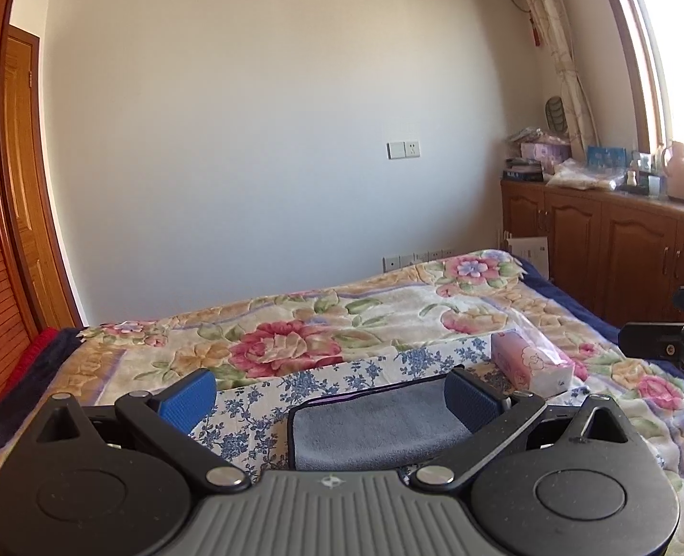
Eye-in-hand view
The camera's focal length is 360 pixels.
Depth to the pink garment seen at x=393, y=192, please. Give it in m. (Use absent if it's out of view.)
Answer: absent
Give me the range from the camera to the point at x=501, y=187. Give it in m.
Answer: About 1.9 m from the camera.
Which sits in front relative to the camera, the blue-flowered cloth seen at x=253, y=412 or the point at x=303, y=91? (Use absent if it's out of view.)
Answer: The blue-flowered cloth seen at x=253, y=412 is closest.
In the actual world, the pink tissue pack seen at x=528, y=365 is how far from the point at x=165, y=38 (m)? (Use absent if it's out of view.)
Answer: Around 2.0 m, point to point.
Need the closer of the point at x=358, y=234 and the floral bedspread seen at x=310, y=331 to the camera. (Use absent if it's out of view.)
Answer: The nearer one is the floral bedspread seen at x=310, y=331.
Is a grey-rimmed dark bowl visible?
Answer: No
